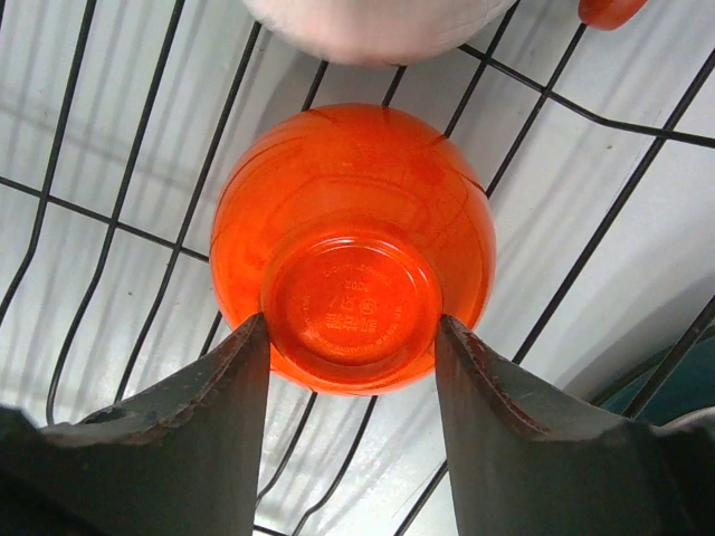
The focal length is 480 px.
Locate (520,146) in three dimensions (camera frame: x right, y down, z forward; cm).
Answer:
(7.1, -5.3, 20.9)

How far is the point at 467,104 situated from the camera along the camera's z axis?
0.200 metres

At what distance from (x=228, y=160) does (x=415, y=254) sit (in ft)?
0.355

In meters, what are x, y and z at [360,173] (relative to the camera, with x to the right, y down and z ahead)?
(0.001, -0.027, 0.135)

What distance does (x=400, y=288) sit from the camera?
5.21 inches

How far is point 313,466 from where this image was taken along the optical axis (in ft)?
0.883

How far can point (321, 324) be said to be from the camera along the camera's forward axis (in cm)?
13.4

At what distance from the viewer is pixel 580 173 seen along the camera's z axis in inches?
8.51

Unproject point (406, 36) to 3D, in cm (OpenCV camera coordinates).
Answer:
(1.4, -6.6, 13.7)

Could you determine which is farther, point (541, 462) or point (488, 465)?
point (488, 465)

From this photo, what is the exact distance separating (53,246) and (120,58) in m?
0.087

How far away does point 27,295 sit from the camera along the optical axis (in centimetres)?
21.8

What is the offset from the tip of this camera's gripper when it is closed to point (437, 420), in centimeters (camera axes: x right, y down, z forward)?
(4.5, 6.5, 11.4)

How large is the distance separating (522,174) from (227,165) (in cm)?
12.9

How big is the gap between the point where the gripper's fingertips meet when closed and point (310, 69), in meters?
0.106

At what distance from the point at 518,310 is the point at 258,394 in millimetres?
159

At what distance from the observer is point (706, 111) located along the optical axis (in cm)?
21.0

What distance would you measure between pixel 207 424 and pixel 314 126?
0.097 meters

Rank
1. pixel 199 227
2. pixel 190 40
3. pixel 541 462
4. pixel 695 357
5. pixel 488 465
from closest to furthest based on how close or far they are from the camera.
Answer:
1. pixel 541 462
2. pixel 488 465
3. pixel 190 40
4. pixel 199 227
5. pixel 695 357

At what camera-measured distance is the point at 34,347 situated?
0.228 meters

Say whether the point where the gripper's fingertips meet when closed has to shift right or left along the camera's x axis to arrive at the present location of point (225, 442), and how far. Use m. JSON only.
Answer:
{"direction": "left", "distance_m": 0.024}

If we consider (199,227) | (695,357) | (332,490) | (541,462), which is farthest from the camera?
(332,490)

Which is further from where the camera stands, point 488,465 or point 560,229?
point 560,229

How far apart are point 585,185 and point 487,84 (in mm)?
67

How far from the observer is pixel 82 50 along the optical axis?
181mm

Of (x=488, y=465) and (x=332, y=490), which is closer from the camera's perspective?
(x=488, y=465)

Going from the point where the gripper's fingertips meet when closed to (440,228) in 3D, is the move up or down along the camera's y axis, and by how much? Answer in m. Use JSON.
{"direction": "up", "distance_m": 0.029}
